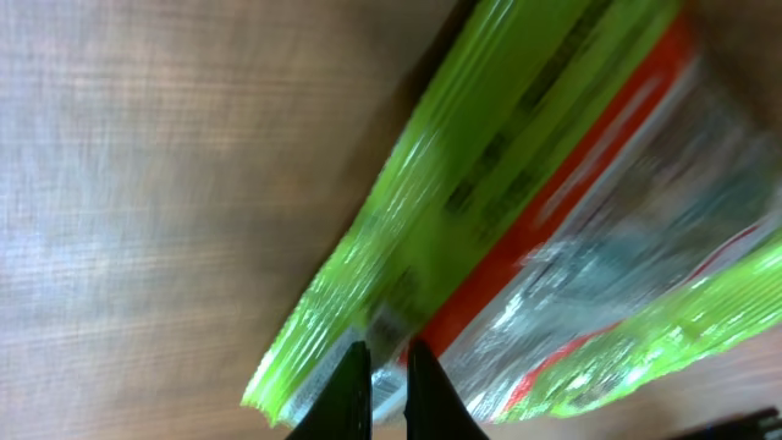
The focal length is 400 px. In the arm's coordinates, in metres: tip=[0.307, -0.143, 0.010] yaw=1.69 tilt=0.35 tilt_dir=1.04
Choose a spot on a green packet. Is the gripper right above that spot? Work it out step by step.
Green packet: at (544, 59)
Spot straight below the gripper: (375, 317)
Offset right in the image ≈ 0.033 m
Offset up in the image ≈ 0.065 m
Image right, in the arm's axes = (cos(yaw), sin(yaw)) = (cos(1.69), sin(1.69)) = (-0.119, 0.993)
Image up, in the arm's axes = (-sin(yaw), cos(yaw)) = (-0.993, -0.119)
Move = offset right × image right + offset up × image up = 0.033 × (-0.119, 0.993) + 0.065 × (-0.993, -0.119) = (-0.068, 0.025) m
New position = tip + move = (0.307, -0.143) + (-0.068, 0.025) = (0.239, -0.118) m
Length of the move = √((-0.068)² + 0.025²) = 0.072 m
Lined up (within 0.02 m)? 0.072 ≥ 0.02, so no
